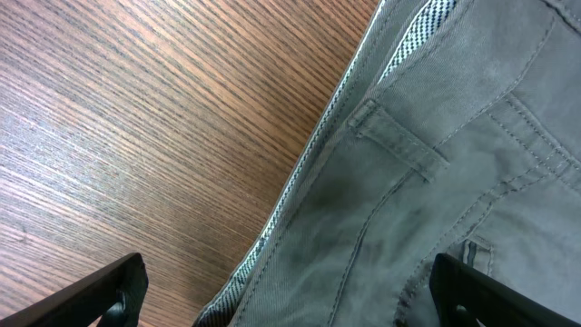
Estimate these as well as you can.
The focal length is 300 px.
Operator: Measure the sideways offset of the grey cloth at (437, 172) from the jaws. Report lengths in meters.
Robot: 0.074 m right, approximately.
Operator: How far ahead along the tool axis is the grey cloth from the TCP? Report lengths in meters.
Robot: 0.060 m along the approach axis.
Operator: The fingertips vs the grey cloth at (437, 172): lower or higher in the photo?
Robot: The fingertips are lower in the photo.
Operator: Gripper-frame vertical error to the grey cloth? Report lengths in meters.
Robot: Just 0.004 m up.
